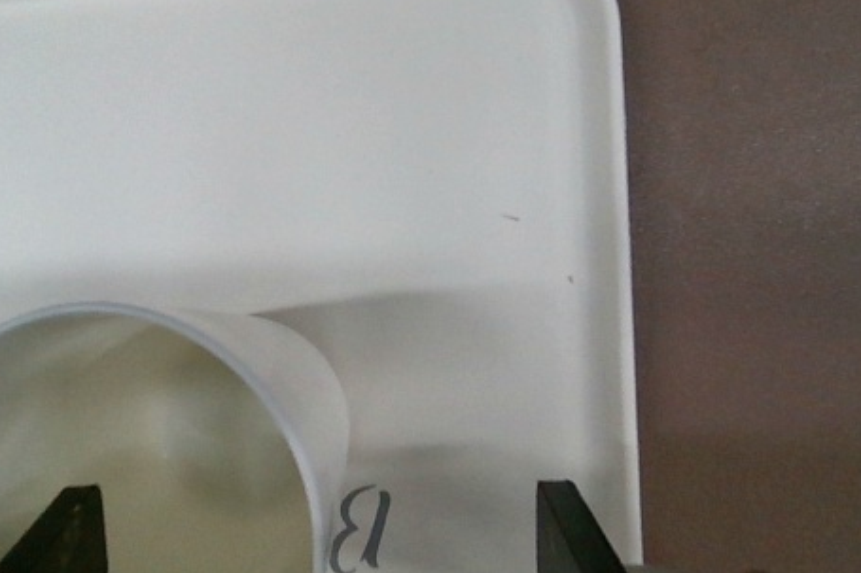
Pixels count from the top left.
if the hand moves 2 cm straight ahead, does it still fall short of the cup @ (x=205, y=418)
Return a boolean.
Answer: true
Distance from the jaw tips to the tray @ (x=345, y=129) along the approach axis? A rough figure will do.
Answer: About 4 cm.
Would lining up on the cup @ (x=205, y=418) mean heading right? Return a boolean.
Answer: false
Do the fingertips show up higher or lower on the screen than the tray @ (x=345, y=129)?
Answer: Lower.
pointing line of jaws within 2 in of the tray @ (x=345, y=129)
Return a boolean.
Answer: false
